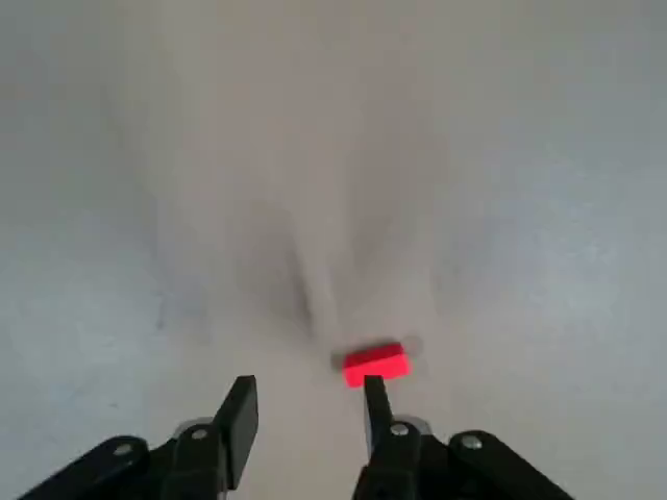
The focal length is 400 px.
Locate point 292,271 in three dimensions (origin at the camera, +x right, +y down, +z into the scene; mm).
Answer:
(-21, 10, 199)

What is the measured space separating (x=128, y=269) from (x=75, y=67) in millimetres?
95

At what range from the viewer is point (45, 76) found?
18.1 cm

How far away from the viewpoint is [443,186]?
0.19m

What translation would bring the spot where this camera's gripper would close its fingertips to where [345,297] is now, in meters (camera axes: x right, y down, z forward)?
(0.014, -0.032, 0.046)

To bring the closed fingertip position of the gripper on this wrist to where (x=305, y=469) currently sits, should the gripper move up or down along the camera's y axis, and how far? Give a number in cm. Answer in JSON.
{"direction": "down", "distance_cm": 6.7}

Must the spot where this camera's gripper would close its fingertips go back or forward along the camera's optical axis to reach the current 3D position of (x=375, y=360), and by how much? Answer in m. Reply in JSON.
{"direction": "forward", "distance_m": 0.043}

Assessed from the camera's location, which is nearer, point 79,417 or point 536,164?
point 536,164

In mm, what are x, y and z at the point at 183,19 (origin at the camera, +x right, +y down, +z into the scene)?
(-66, -102, 175)

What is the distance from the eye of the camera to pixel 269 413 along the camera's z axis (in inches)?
8.51

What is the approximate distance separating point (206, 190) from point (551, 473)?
239 mm

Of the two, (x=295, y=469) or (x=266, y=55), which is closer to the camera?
(x=266, y=55)

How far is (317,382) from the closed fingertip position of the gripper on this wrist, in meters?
0.06

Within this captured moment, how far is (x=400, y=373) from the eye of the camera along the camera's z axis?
0.20 metres

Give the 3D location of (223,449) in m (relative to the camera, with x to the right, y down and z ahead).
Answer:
(-0.030, 0.054, 0.109)

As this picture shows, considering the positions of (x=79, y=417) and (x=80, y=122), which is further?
(x=79, y=417)

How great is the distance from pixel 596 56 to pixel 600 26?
0.01 meters

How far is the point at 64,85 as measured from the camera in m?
0.18

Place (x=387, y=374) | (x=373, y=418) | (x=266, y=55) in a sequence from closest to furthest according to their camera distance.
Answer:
(x=373, y=418) < (x=266, y=55) < (x=387, y=374)

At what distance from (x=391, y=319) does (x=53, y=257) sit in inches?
6.74

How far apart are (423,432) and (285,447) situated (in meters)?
0.14

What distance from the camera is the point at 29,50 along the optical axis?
179 millimetres

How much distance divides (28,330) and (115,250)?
6.6 centimetres

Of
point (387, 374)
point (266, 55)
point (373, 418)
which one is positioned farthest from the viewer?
point (387, 374)

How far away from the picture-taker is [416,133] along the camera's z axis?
0.18m

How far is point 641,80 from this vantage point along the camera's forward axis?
0.582ft

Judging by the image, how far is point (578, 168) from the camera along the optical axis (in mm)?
186
